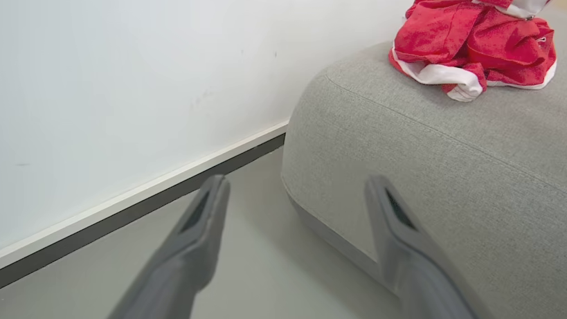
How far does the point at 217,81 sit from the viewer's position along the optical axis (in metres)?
0.646

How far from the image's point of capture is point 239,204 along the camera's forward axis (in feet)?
2.363

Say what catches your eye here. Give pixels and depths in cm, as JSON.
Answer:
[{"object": "clothing", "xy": [475, 26], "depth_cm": 40.5}, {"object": "grey seat", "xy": [503, 185], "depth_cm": 34.8}, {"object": "dark baseboard", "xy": [54, 248], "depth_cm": 55.8}]

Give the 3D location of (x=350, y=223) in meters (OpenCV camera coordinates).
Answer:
(0.100, 0.095, 0.503)

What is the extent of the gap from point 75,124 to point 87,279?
253 mm

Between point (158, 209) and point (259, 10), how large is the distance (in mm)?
439

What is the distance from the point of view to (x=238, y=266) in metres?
0.601

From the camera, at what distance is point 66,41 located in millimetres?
438

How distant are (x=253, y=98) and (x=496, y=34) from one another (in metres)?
0.470

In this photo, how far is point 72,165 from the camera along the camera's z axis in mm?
522

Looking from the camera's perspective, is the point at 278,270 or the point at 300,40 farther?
the point at 300,40

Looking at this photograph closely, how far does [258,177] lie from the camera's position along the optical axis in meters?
0.794

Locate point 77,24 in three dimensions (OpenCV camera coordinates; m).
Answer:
(-0.268, -0.176, 0.438)

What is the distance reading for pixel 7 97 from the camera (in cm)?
42.0

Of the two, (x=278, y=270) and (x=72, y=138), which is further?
(x=278, y=270)

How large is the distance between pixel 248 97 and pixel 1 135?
0.429 m

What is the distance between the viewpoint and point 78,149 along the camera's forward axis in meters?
0.517

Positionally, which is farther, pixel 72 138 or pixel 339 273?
pixel 339 273
